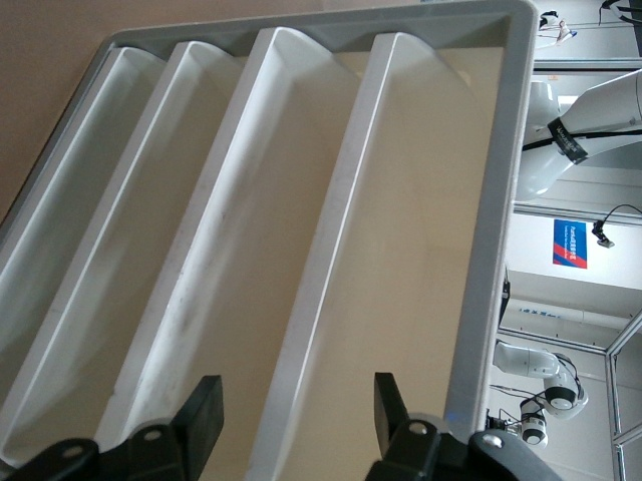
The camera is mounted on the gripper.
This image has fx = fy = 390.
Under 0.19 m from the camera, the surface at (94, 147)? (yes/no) no
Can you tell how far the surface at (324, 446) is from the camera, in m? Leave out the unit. 0.168
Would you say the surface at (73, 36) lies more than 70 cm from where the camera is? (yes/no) no
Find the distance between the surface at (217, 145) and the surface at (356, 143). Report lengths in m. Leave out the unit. 0.072
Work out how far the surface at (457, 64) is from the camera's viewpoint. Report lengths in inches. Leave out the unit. 8.2
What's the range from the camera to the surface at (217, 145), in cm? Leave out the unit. 19.8
